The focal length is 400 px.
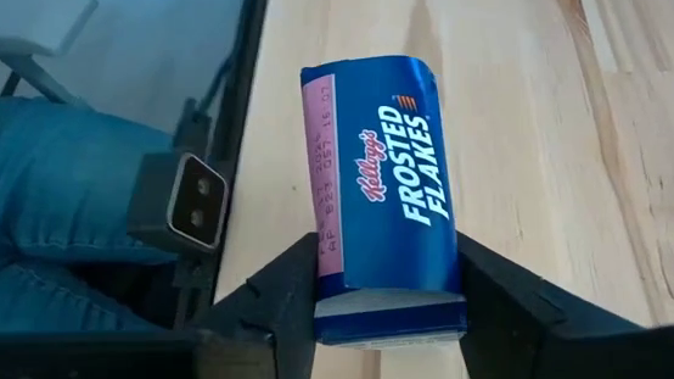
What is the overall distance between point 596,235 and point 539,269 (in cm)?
3.5

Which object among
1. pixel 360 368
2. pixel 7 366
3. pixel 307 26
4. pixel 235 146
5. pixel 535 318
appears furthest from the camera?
pixel 307 26

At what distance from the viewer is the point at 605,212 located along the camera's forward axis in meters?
0.20

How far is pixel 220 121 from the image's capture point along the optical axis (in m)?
0.27

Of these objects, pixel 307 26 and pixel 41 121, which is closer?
pixel 307 26

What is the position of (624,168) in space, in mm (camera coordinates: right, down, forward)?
(157, -11, 209)

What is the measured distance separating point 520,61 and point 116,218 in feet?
1.56

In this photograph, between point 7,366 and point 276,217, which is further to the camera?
point 276,217

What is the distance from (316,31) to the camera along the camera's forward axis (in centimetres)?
29.5

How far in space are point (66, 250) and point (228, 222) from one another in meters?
0.37

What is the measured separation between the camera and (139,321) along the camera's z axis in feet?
1.59

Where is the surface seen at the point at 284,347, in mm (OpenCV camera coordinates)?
(-9, 27, 67)

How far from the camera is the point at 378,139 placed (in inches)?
3.68

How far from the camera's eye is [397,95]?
0.10 meters

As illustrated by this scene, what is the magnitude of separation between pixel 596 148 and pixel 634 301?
0.08 meters

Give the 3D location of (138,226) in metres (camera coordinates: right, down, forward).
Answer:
(-0.096, 0.018, 0.193)

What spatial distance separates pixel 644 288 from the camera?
0.19 metres

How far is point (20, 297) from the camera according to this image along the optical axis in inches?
18.09

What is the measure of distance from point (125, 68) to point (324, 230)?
1.60 metres

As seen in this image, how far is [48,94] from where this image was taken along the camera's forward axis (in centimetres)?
59.4

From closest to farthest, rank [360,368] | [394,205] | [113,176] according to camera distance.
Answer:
[394,205] → [360,368] → [113,176]

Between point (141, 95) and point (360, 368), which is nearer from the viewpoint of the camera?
point (360, 368)

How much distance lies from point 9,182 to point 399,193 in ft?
1.83
